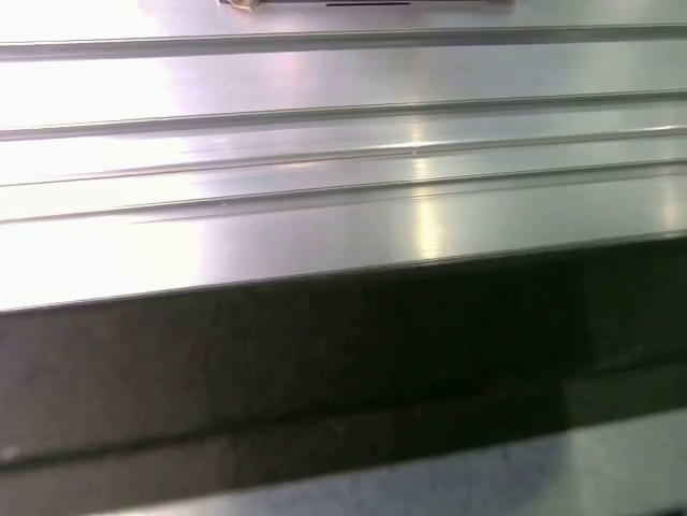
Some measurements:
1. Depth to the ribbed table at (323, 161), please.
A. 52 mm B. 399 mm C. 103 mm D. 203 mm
D
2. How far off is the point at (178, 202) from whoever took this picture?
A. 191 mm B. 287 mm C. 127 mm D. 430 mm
A
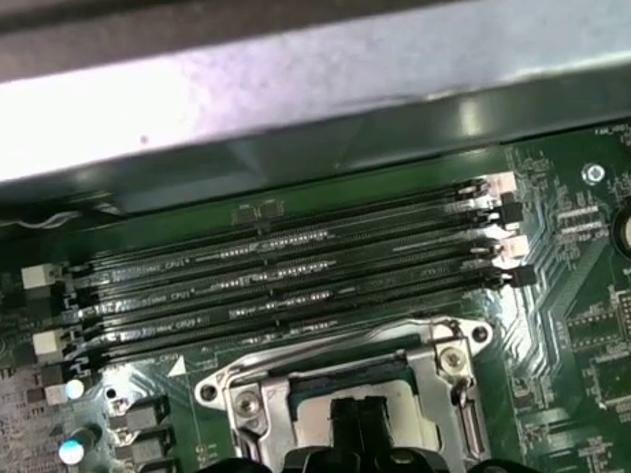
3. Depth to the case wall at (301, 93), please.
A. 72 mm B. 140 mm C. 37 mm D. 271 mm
C
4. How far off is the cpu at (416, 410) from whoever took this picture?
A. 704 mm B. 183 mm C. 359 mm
B
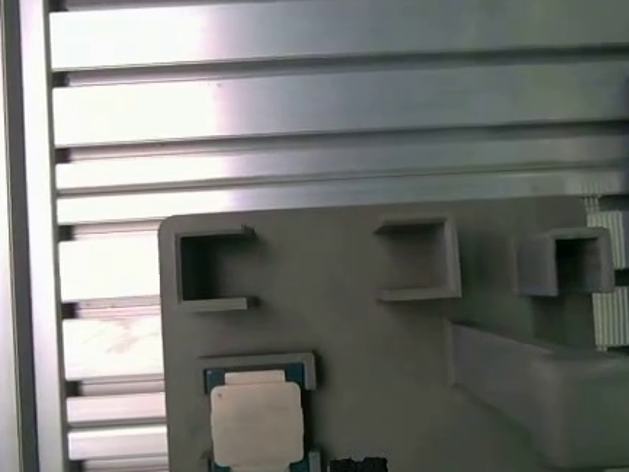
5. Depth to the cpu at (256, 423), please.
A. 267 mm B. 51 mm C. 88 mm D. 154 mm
A
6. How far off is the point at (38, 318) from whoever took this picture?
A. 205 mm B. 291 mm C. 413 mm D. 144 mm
B
